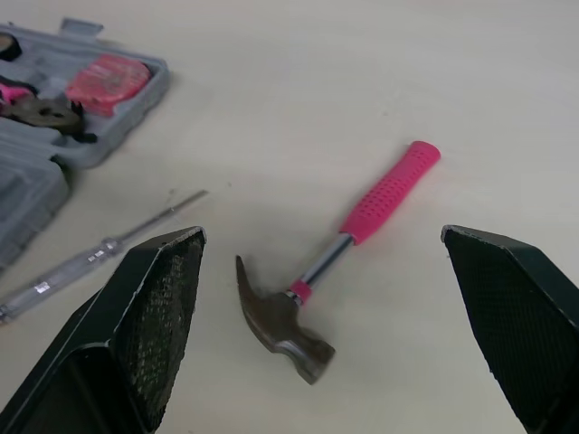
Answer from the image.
[request] In three-dimensional space, how far apart are pixel (175, 308) and pixel (19, 174)?
[reply] 9 inches.
[request] How far back from the lens is pixel (340, 224)?
[reply] 9 inches.
[request] Pixel (26, 87): less than 20 inches from camera?
[reply] Yes.
[request] Estimate, in the real 3D scene, the distance from pixel (340, 224) to pixel (177, 94).
[reply] 7 inches.
[request] How far away does pixel (45, 111) sit from the point where this was shot?
[reply] 10 inches.
